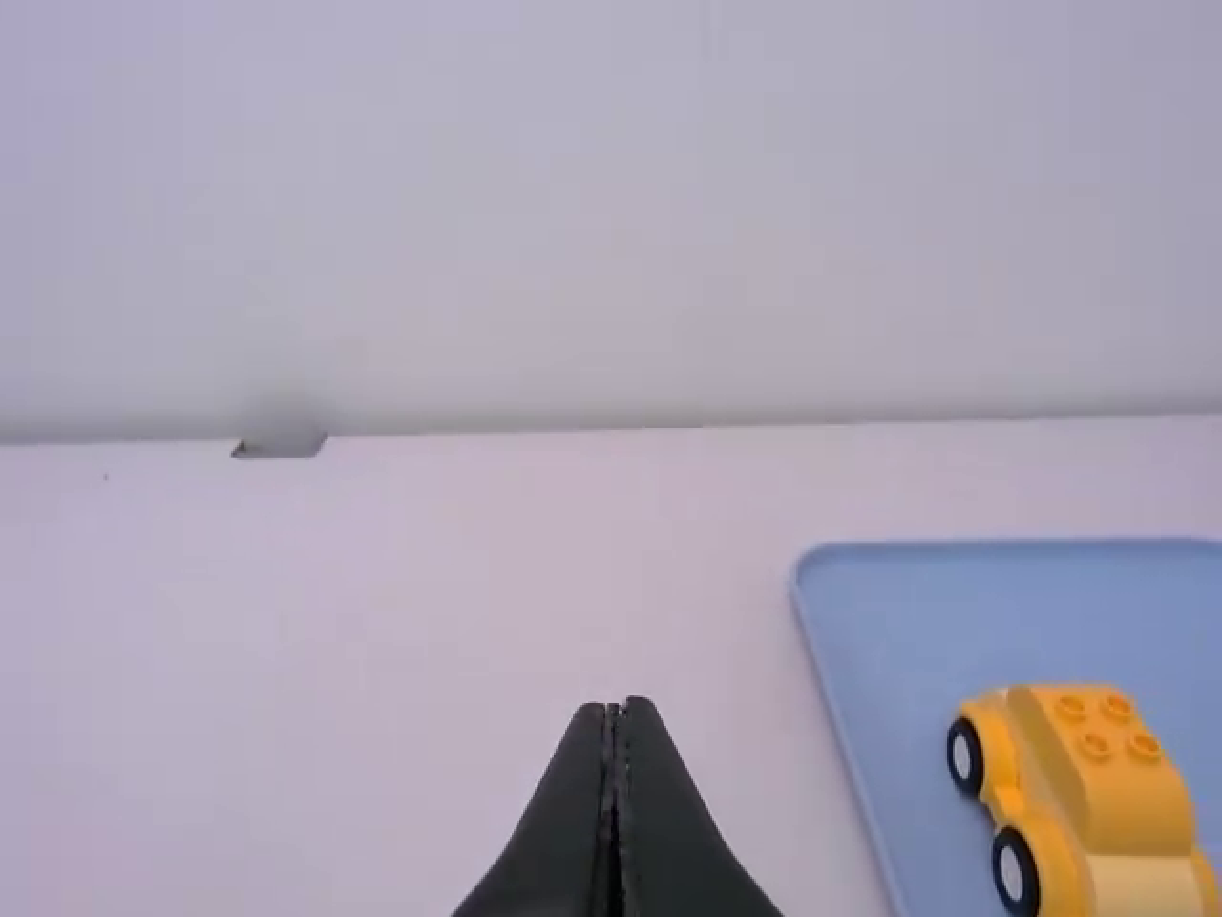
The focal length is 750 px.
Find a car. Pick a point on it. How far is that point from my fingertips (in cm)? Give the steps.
Where the fingertips would meet: pixel (618, 742), depth ≈ 9.5 cm
Car: pixel (1083, 793), depth ≈ 24.0 cm
Forward = object depth - fingertip depth = 24.0 - 9.5 = 14.5 cm
Right of the fingertips ≈ 15.2 cm
Down from the fingertips ≈ 7.1 cm
Distance = sqrt(forward^2 + right^2 + down^2) = sqrt(14.5^2 + 15.2^2 + 7.1^2) = 22.2 cm
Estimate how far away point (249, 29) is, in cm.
47.3
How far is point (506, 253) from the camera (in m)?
0.55
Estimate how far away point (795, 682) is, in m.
0.36
